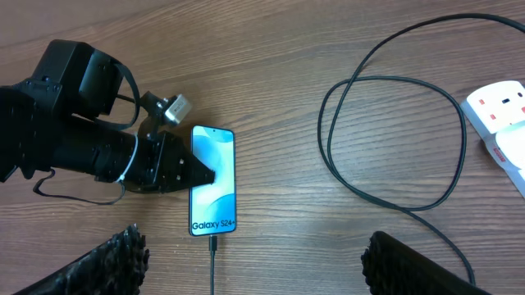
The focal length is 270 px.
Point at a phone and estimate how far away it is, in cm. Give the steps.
Location: (212, 218)
Endpoints: (212, 127), (212, 233)
Size in the image = 233 − 127 = 106 px
True size ≈ 16.2 cm
Depth = focal length × true size ÷ size in the image = 270 × 16.2 ÷ 106 = 41.3 cm
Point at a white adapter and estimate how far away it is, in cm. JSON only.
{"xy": [493, 106], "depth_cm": 32.8}
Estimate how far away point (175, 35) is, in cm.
51.0
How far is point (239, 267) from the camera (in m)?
0.40
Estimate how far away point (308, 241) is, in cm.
37.9
